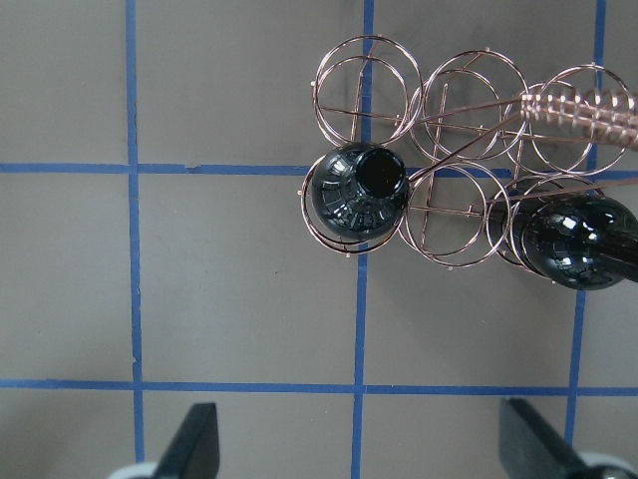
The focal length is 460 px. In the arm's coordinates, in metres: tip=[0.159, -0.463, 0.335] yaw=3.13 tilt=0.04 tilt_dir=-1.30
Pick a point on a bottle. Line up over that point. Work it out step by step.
Bottle: pixel (360, 187)
Going straight down, the gripper lands at: (336, 275)
Offset right in the picture: about 0.008 m
Offset up in the picture: about 0.081 m
Picture right, in the arm's axes = (cos(yaw), sin(yaw)) = (cos(3.13), sin(3.13)) = (-1.000, 0.012)
Picture up, in the arm's axes = (-sin(yaw), cos(yaw)) = (-0.012, -1.000)
Move = offset right * picture right + offset up * picture up = 0.008 * (-1.000, 0.012) + 0.081 * (-0.012, -1.000) = (-0.009, -0.081) m
Goal = tip + move = (0.159, -0.463) + (-0.009, -0.081) = (0.150, -0.544) m
Distance to move = sqrt((-0.009)^2 + (-0.081)^2) = 0.081 m
Lined up to begin with (within 0.02 m)? 0.081 >= 0.02, so no
